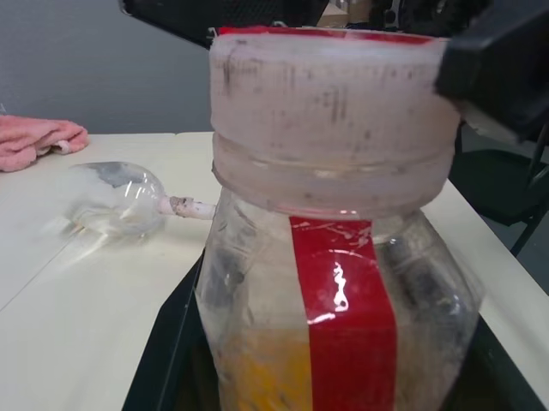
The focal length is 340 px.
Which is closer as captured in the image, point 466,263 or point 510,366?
point 510,366

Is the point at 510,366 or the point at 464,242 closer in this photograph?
the point at 510,366

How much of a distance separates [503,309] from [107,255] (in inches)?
13.07

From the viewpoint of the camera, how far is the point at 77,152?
0.567 metres

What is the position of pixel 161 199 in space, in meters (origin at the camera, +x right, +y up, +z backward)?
(-0.105, 0.009, -0.316)

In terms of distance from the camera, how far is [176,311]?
0.066 m

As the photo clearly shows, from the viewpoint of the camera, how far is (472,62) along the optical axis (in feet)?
0.172

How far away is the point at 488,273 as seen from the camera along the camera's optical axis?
11.10 inches

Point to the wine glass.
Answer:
(111,201)

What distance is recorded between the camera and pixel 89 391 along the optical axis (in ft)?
0.650

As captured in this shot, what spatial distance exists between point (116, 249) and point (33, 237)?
99mm

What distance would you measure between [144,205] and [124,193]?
0.069ft

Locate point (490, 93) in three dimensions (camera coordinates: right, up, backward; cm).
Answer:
(4.0, 2.1, -6.2)

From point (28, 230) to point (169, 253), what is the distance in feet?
0.554

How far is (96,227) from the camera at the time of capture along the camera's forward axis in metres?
0.333

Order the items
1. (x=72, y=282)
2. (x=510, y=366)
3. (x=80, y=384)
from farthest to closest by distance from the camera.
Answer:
(x=72, y=282) → (x=80, y=384) → (x=510, y=366)

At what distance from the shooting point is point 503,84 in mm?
66

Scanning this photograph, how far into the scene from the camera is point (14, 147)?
50.5 centimetres
